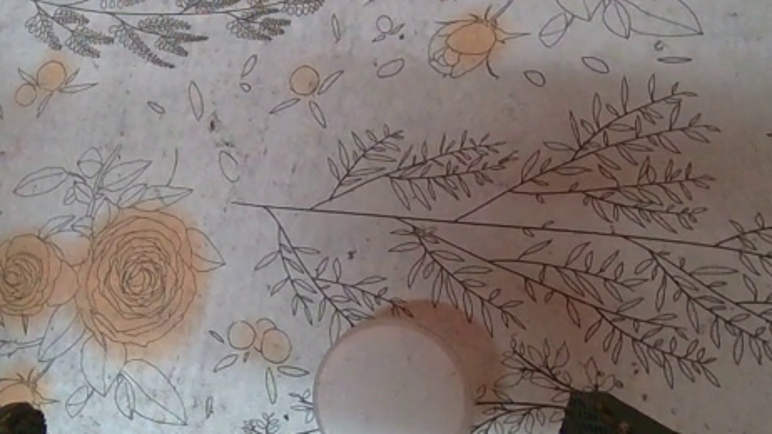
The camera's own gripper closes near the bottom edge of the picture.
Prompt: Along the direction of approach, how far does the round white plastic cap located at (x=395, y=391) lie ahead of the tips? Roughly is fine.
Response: About 5 centimetres.

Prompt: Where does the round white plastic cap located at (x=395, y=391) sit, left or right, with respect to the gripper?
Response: Right.

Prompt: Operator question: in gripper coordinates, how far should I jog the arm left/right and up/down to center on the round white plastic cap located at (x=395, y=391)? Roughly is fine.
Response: Right: 2 centimetres; down: 4 centimetres.

